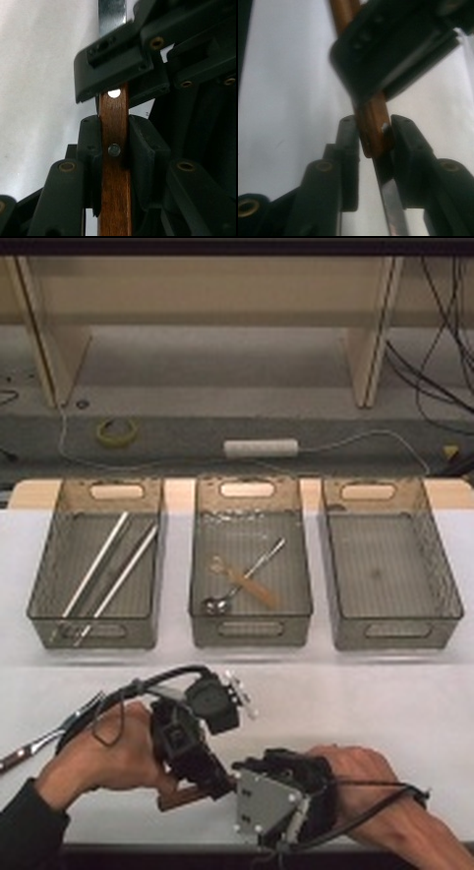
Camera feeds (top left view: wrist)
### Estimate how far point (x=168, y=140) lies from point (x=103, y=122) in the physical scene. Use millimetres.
The distance is about 156mm.

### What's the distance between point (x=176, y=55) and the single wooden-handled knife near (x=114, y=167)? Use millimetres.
They're about 62mm apart.

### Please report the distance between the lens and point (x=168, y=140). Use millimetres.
Looks like 234mm.

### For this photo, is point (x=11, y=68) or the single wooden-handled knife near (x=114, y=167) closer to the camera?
That would be the single wooden-handled knife near (x=114, y=167).

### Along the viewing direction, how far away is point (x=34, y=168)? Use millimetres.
140mm.

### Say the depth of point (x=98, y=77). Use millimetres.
It's 93mm away.

